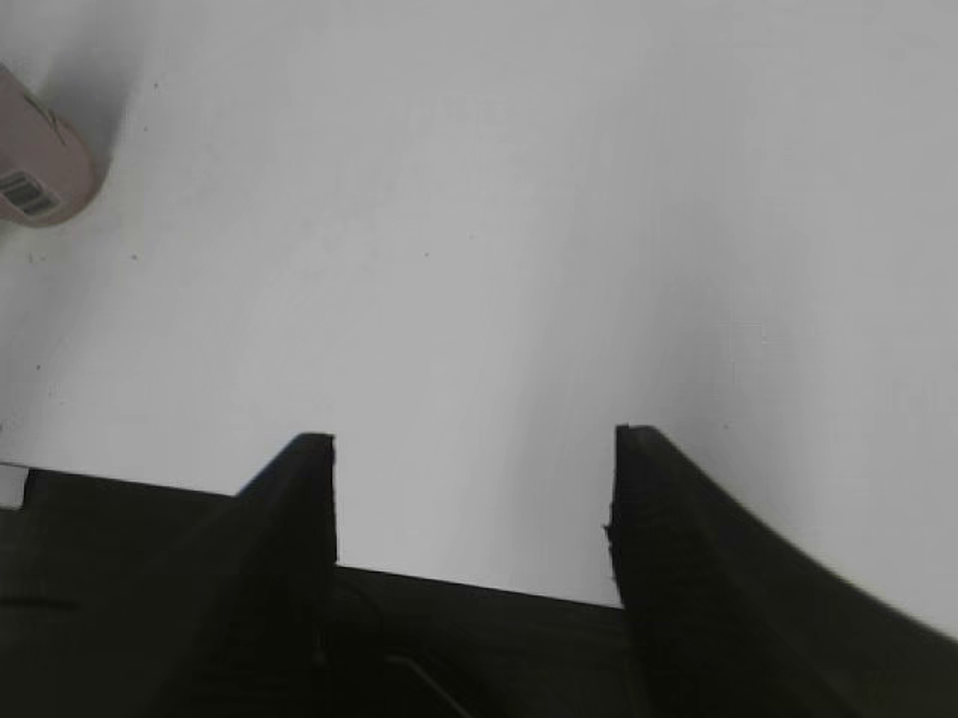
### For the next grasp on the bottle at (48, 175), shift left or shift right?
left

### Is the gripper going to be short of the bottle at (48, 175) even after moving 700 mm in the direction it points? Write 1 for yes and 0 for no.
0

